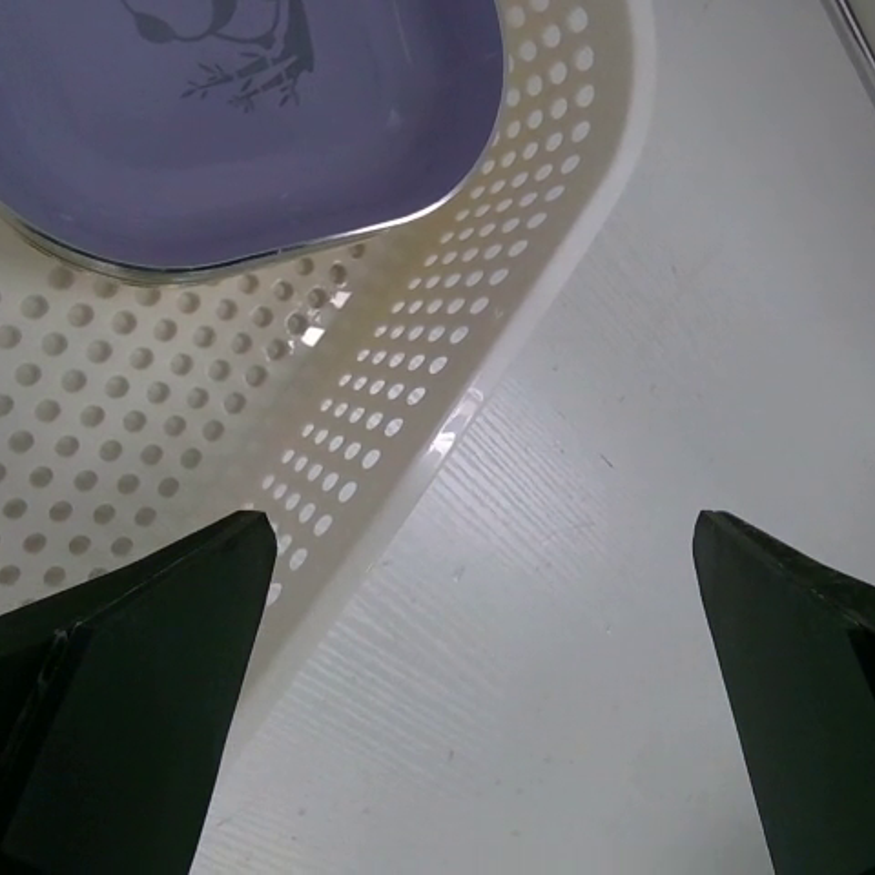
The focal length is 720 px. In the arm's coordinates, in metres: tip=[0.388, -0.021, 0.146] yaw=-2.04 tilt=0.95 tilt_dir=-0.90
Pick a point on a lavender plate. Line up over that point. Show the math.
Lavender plate: at (194, 110)
Going straight down, the gripper lands at: (396, 499)
Gap right in the picture: about -0.044 m
Gap up in the picture: about 0.103 m
Picture right, in the arm's axes = (cos(yaw), sin(yaw)) = (cos(-2.04), sin(-2.04)) = (-0.452, -0.892)
Picture up, in the arm's axes = (-sin(yaw), cos(yaw)) = (0.892, -0.452)
Move = gap right * picture right + gap up * picture up = -0.044 * (-0.452, -0.892) + 0.103 * (0.892, -0.452) = (0.112, -0.007) m
Goal = tip + move = (0.388, -0.021) + (0.112, -0.007) = (0.500, -0.028) m
Distance to move = sqrt(0.112^2 + (-0.007)^2) = 0.112 m
Lined up before the move (within 0.02 m)? 0.112 >= 0.02, so no
